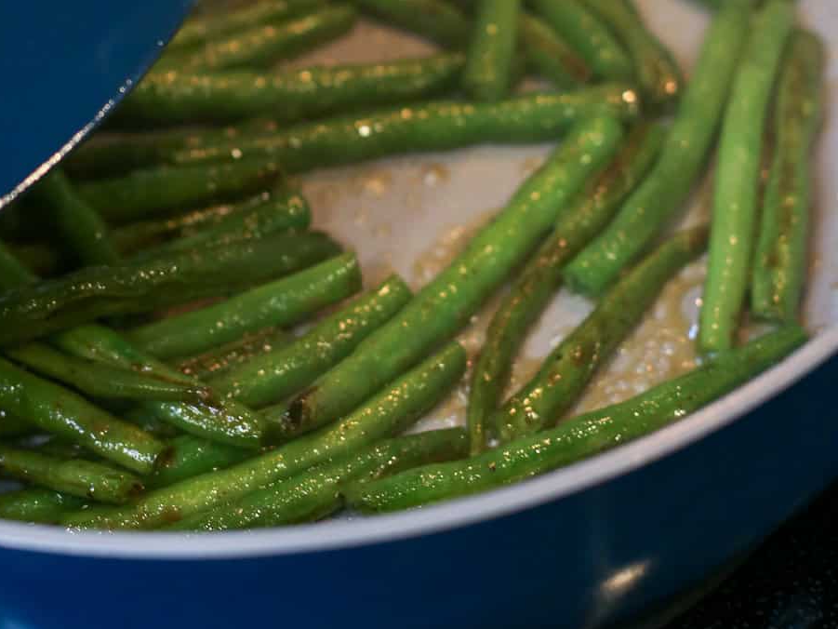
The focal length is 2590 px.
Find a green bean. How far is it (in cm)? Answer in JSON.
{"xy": [377, 135], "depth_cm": 51.6}
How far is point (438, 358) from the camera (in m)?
0.467
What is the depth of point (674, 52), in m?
0.548
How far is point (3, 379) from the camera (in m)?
0.453
